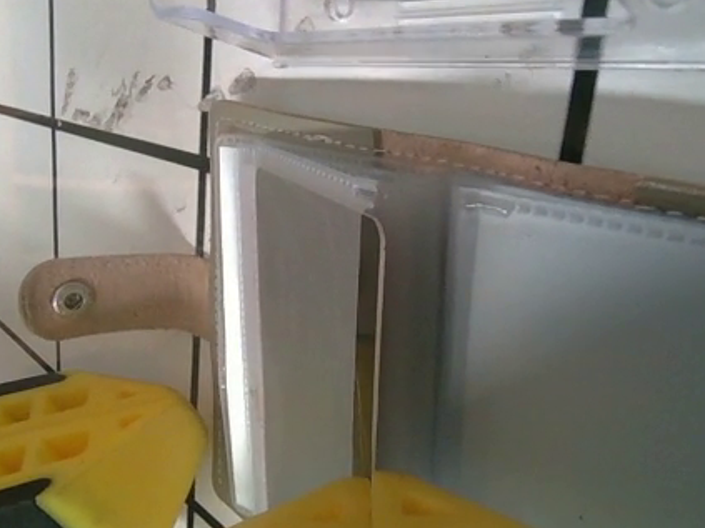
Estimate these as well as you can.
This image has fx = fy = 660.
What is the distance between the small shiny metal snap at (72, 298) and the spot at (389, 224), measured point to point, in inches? 3.6
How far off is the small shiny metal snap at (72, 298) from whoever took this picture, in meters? 0.155
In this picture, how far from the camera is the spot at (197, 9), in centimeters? 16.2
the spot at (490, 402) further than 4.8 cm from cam yes
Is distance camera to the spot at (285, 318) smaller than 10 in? yes
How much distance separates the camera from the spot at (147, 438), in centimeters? 14.9
